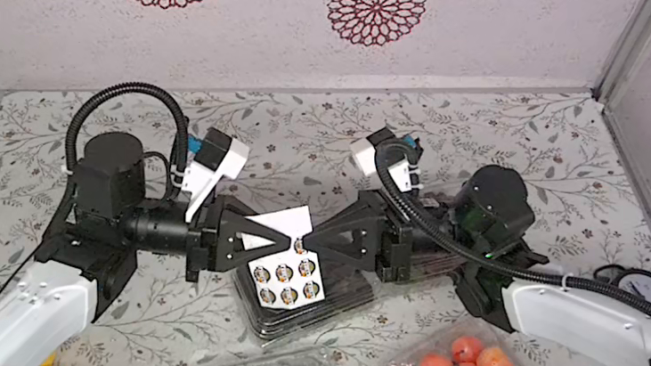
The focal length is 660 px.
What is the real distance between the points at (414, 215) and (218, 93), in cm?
74.2
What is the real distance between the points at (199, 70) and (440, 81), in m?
0.463
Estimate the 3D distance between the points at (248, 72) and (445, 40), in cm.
36.8
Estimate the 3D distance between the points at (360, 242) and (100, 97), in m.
0.303
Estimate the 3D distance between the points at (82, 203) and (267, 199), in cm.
48.7
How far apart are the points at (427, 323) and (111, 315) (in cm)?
45.4
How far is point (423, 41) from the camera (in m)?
1.208
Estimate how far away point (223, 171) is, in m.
0.646
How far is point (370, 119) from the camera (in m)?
1.203
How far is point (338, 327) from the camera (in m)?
0.945
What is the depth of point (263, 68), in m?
1.246
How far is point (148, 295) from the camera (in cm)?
97.6
